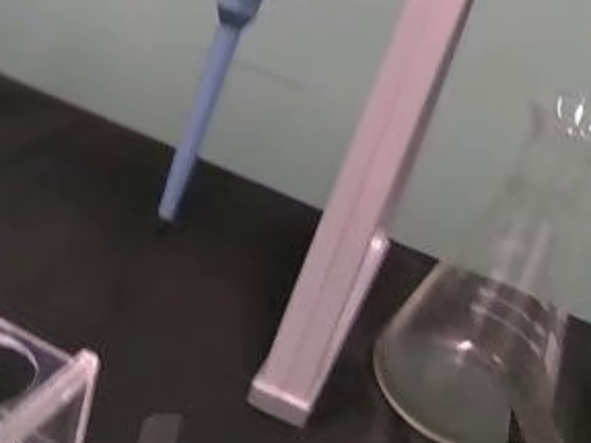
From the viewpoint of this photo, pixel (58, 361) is 23.7 cm away.
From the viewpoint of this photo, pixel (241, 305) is 40.6 cm away.
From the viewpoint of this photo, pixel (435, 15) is 29.9 cm away.
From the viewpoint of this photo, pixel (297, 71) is 75.5 cm away.
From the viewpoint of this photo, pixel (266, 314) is 40.5 cm away.
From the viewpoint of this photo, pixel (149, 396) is 33.8 cm away.
